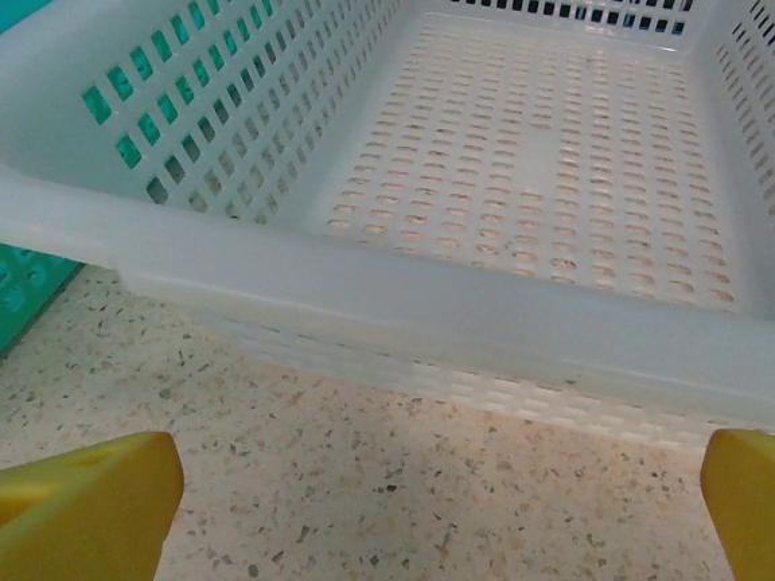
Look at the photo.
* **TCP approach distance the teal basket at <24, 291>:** 9 cm.
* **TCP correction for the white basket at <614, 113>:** Right by 10 cm, then up by 2 cm.
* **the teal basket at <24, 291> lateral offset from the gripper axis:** Left by 14 cm.
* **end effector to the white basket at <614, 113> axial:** 23 cm.
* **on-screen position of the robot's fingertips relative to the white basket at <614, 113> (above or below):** Below.
